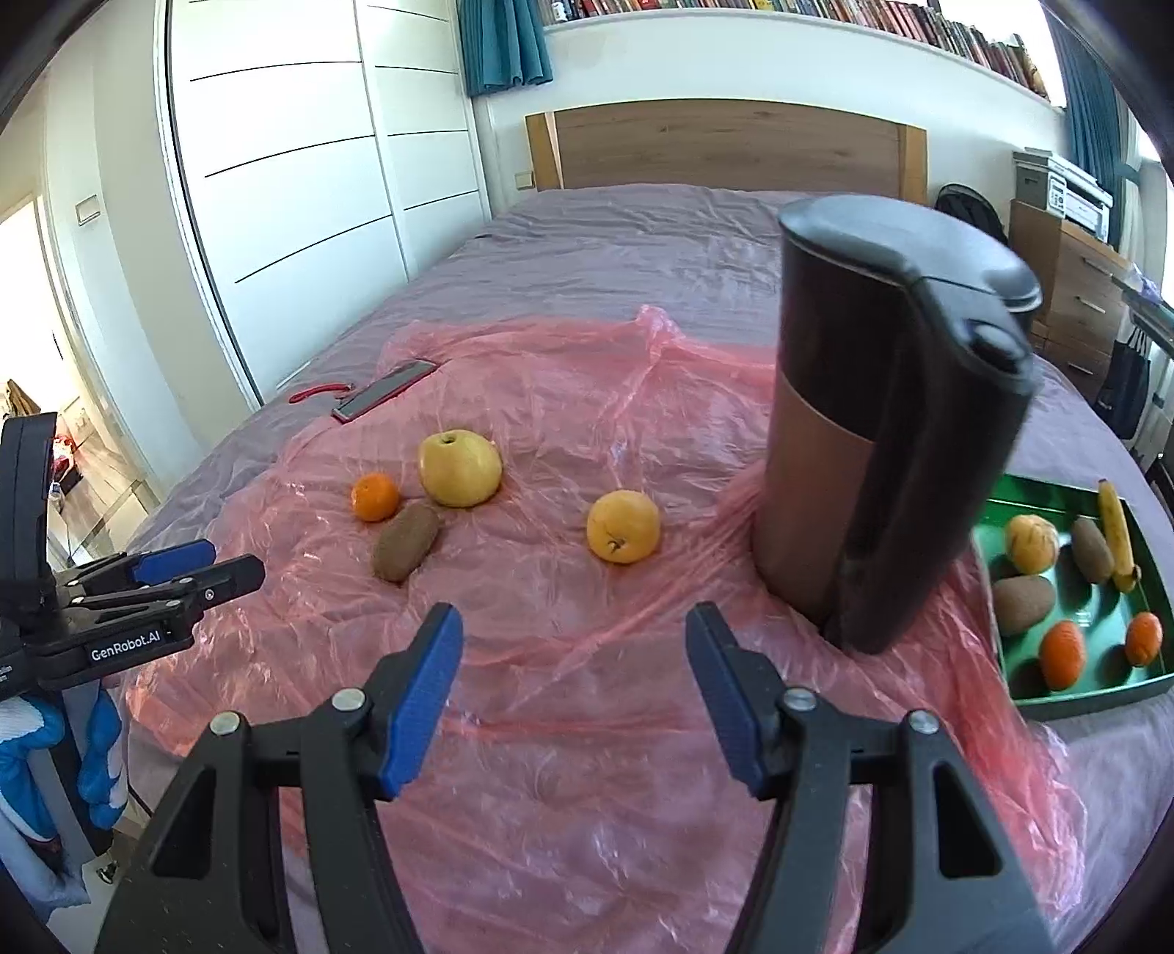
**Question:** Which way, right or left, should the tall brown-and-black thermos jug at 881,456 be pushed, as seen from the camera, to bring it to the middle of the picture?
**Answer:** left

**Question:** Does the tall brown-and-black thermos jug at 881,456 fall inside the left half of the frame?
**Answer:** no

